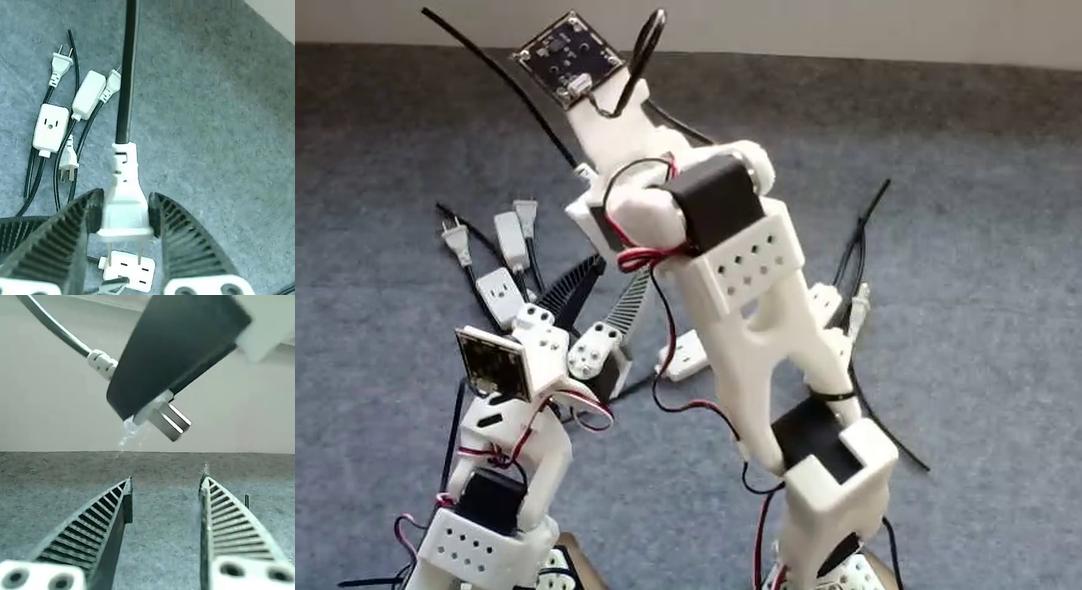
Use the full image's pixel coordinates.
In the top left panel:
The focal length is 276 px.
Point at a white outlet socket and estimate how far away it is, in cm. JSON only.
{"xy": [127, 270], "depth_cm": 27.8}
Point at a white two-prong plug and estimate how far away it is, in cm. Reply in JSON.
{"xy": [124, 216], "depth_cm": 12.2}
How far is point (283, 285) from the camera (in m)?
0.314
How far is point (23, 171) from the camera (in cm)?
30.9
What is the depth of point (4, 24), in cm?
34.1
